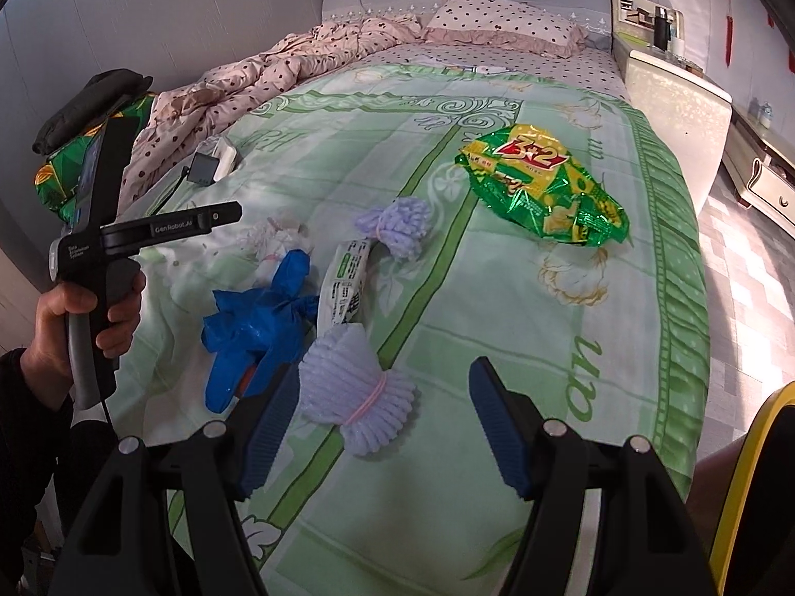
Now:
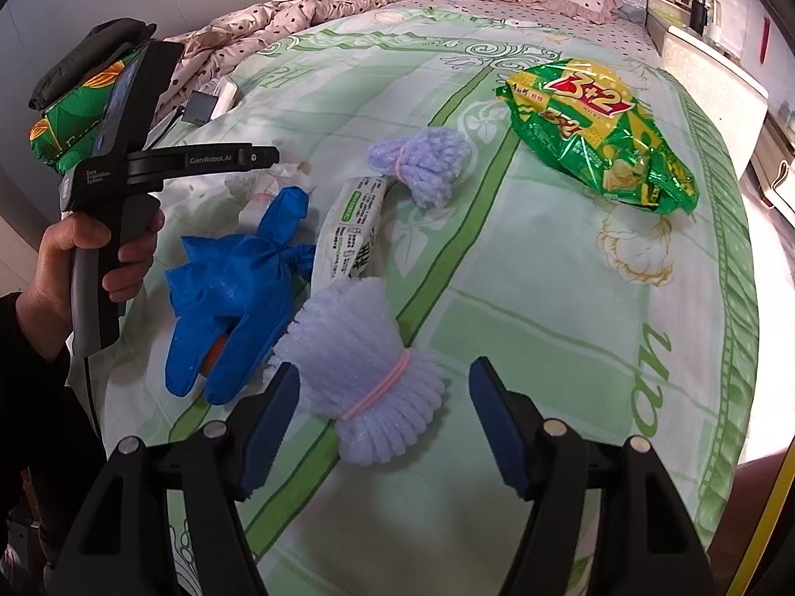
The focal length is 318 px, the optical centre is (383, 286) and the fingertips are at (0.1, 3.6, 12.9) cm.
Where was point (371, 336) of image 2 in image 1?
[359, 366]
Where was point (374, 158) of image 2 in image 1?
[359, 226]
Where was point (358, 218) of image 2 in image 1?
[349, 274]
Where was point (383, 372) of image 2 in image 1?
[368, 392]
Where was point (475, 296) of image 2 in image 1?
[439, 328]
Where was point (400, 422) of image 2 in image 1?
[383, 424]
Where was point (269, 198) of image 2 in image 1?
[278, 258]
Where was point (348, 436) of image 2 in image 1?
[349, 435]
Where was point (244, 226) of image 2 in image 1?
[260, 282]
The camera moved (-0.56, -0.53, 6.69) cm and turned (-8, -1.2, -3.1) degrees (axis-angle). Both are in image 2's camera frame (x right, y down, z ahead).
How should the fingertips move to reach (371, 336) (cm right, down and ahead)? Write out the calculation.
Match in image 1: (359, 366)
Lens distortion: too large to triangulate
Estimated depth ≈ 13.3 cm
Right of the camera = (x − centre x) × depth / focal length = (371 − 383) × 13.3 / 318 = -0.5 cm
Down from the camera = (y − centre y) × depth / focal length = (336 − 286) × 13.3 / 318 = 2.1 cm
From the fingertips = (right, down, depth) − fingertips = (-0.5, 2.1, 13.3) − (0.1, 3.6, 12.9) = (-0.6, -1.5, 0.4) cm
Would closing now pinch that exact spot? maybe
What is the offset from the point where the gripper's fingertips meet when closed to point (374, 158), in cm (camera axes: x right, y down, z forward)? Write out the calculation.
Match in image 1: (359, 226)
Lens distortion: too large to triangulate
Estimated depth ≈ 22.6 cm
Right of the camera ≈ -0.7 cm
Down from the camera ≈ -9.7 cm
From the fingertips = (right, down, depth) − fingertips = (-0.7, -9.7, 22.6) − (0.1, 3.6, 12.9) = (-0.8, -13.3, 9.7) cm
Would closing now pinch that exact spot? no
